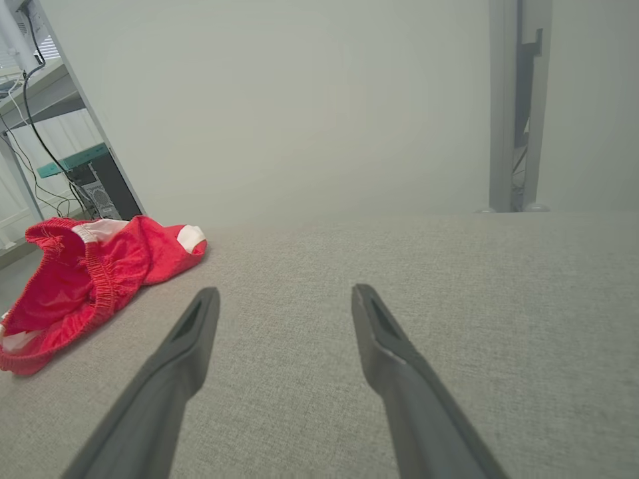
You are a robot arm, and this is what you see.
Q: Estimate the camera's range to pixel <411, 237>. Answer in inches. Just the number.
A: 13.0
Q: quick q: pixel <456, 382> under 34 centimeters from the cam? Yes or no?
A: yes
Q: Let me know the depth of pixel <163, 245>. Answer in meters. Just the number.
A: 0.370
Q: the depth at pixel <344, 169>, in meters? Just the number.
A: 0.688
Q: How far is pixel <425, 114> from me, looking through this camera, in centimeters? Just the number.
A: 57.9
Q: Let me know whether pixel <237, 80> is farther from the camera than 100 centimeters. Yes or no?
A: no
